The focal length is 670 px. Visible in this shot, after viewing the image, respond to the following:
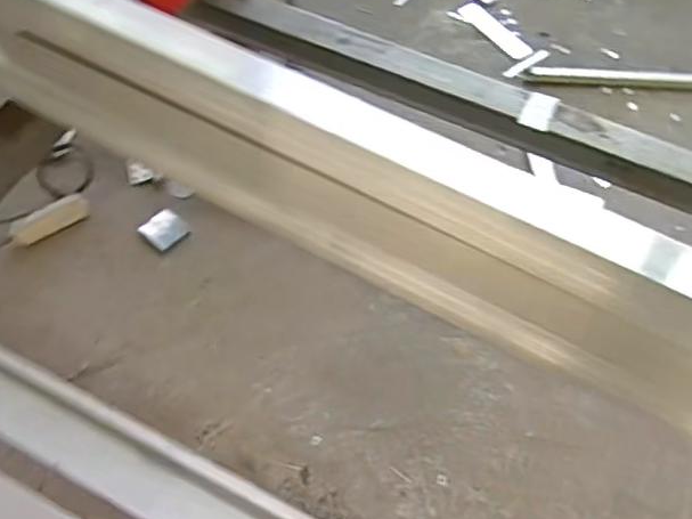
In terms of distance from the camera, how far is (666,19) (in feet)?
6.65

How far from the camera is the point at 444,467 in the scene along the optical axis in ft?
4.30

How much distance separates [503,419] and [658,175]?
568mm

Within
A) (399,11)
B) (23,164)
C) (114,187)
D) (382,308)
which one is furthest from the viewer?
(399,11)

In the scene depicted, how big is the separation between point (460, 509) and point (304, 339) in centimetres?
46.5

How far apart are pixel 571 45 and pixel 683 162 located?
0.83 m

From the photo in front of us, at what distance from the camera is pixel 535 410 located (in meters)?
1.34

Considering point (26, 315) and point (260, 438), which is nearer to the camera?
point (260, 438)

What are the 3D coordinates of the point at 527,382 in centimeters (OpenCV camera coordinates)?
(37.6, 25.7, 137.0)

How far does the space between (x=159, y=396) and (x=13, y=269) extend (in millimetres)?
478

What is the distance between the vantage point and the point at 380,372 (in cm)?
141.1

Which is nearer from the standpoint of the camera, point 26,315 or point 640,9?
point 26,315

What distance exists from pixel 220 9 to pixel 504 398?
109.0 cm

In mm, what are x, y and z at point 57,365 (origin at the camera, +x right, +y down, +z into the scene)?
(-608, 225, 1401)

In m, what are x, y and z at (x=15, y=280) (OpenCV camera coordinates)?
(-0.755, 0.049, 1.525)

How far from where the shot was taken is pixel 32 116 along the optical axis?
124.7 cm

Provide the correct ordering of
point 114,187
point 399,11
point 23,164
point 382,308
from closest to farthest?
point 23,164, point 382,308, point 114,187, point 399,11

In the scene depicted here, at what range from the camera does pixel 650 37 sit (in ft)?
6.50

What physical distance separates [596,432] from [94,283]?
1150mm

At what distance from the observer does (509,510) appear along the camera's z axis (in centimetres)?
124.0

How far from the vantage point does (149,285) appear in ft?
5.11

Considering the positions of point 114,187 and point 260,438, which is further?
point 114,187

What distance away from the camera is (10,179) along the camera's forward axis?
1265 mm
